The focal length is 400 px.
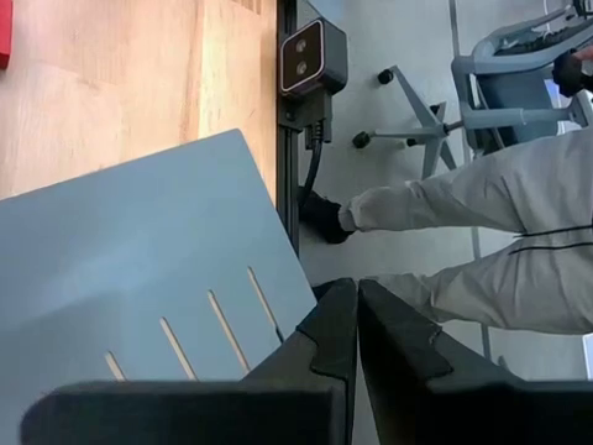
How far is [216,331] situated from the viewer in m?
0.248

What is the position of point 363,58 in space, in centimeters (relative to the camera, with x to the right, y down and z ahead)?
(29.2, -70.8, 172.0)

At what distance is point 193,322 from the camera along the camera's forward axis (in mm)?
240

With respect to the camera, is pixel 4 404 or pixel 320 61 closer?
pixel 4 404

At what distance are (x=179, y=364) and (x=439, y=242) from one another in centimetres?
180.8

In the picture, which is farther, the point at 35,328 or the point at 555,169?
the point at 555,169

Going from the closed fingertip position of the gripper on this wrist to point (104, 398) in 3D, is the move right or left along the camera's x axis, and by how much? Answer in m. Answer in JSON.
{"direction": "left", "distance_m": 0.033}

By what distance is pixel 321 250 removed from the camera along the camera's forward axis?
4.589ft

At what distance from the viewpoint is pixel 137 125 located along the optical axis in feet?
0.786

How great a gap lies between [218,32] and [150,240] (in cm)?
15.5

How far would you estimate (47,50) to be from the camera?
217 mm

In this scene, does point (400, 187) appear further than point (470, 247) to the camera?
No

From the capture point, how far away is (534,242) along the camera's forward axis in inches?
31.34

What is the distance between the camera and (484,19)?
2.595 m

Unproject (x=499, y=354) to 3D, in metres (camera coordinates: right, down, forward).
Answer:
(1.106, 0.717, 2.099)

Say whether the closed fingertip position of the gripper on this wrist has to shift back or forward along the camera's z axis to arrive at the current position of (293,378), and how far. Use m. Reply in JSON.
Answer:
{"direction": "back", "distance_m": 0.051}

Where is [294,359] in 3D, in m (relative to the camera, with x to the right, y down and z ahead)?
(0.000, 0.022, 0.063)

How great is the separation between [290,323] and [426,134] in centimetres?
155.8

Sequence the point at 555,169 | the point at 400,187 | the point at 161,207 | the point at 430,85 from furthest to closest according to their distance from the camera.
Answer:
the point at 430,85, the point at 400,187, the point at 555,169, the point at 161,207

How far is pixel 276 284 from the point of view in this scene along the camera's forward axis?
0.278m

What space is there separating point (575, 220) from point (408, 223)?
469mm

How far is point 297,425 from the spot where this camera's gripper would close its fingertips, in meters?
0.075

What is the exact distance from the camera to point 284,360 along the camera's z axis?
6.3 centimetres

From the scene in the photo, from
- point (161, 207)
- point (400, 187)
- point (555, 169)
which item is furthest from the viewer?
point (400, 187)

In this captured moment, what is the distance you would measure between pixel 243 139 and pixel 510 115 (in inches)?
47.90

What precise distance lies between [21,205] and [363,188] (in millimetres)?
1459

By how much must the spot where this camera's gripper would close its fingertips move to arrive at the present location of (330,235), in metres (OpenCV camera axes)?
(0.103, 0.025, 1.285)
